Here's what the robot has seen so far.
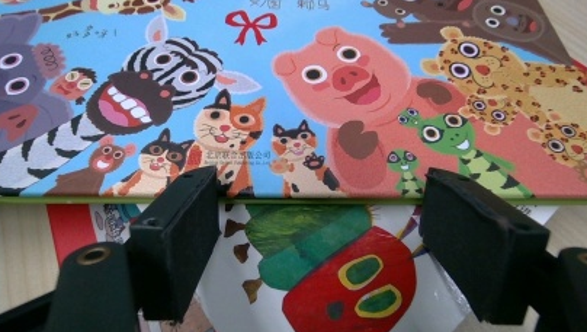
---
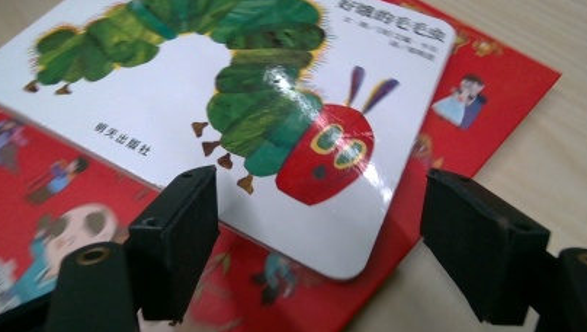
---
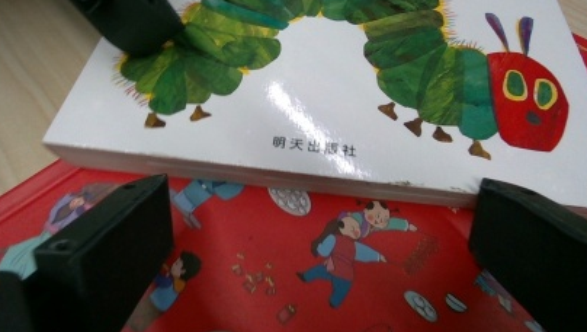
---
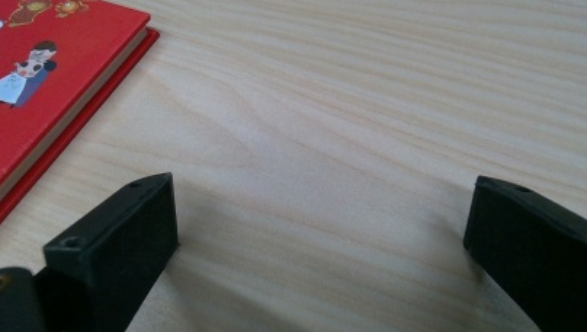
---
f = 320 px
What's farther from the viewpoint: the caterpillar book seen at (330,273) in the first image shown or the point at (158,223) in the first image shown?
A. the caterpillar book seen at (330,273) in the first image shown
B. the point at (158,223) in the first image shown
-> A
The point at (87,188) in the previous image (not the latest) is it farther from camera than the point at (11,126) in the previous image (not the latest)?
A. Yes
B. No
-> B
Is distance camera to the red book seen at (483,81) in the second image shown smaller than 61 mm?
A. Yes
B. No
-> B
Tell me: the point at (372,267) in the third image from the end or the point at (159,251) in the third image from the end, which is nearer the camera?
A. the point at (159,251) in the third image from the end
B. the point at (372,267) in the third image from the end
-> A
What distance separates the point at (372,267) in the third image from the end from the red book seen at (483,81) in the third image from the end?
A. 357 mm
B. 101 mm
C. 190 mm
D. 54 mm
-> B
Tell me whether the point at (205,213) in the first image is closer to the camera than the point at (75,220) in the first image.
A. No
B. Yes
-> B
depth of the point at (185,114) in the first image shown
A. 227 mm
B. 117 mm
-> B
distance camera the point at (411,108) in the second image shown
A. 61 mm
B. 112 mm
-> B
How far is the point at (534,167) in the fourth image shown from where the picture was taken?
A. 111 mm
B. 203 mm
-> A
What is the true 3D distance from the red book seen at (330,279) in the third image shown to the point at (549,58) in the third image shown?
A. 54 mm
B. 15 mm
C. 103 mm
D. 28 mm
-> C
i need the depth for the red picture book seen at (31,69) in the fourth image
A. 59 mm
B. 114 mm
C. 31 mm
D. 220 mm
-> B
